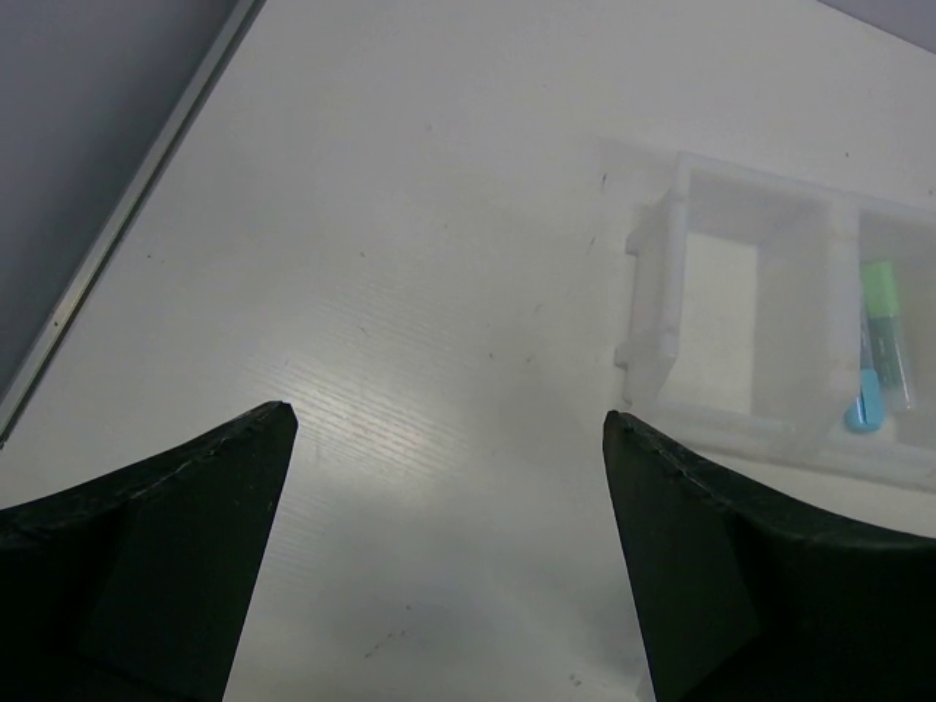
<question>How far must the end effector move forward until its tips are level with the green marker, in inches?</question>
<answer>8.6 inches.</answer>
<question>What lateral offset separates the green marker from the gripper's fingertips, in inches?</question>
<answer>Right by 12.8 inches.</answer>
